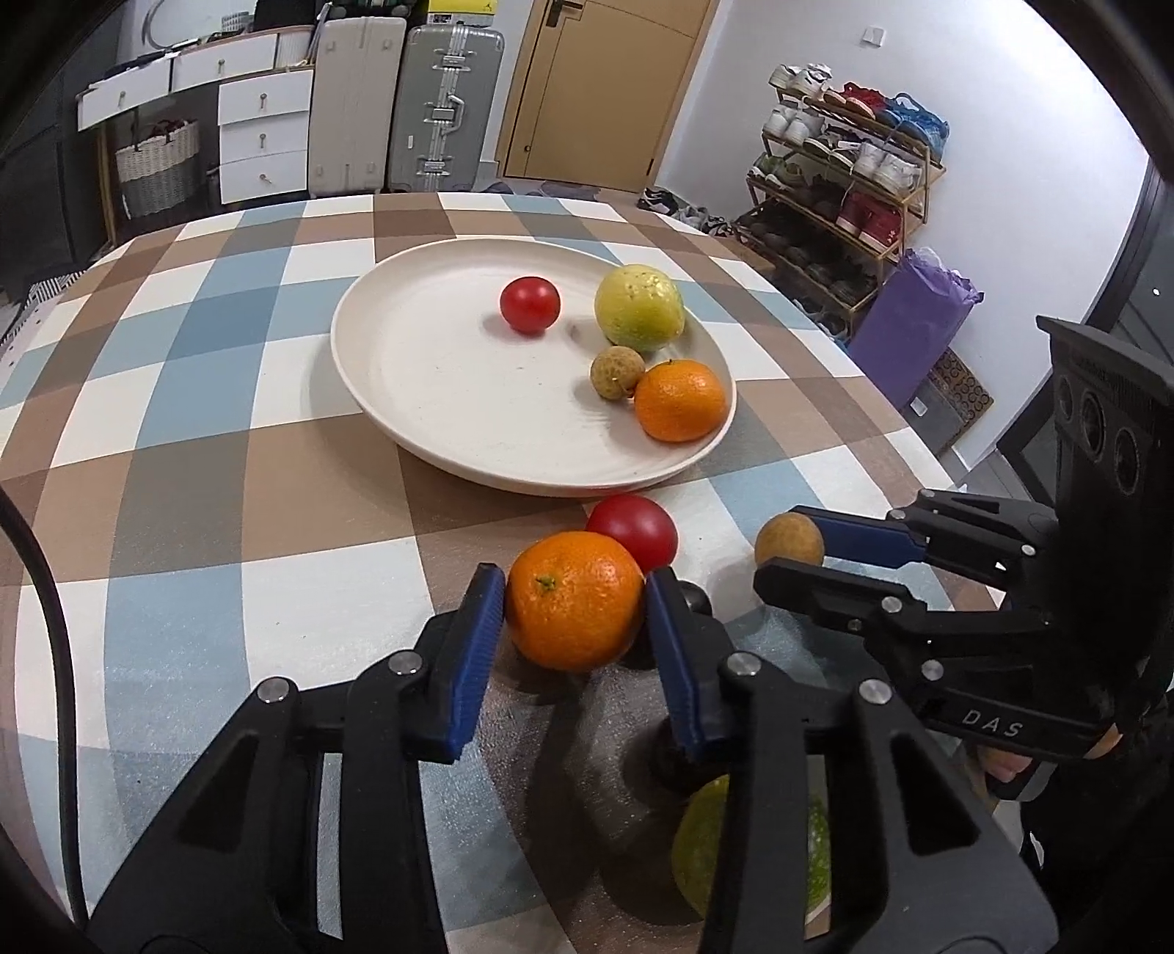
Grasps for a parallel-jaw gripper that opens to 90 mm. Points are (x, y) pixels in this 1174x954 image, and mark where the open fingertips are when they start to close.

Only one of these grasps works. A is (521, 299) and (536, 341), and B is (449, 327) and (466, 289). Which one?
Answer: A

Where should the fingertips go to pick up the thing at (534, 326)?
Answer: [[473, 320], [583, 325]]

